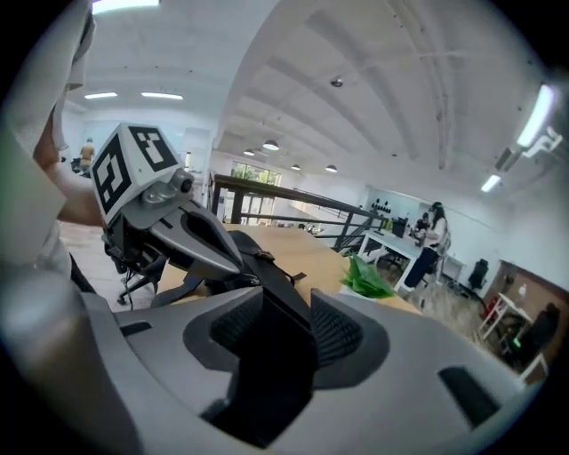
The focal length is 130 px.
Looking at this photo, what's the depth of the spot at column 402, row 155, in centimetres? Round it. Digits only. 406
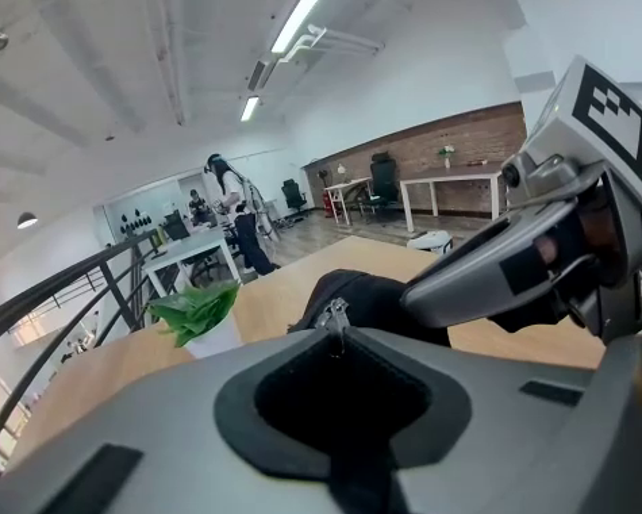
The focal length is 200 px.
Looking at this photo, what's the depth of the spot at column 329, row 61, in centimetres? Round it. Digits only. 279
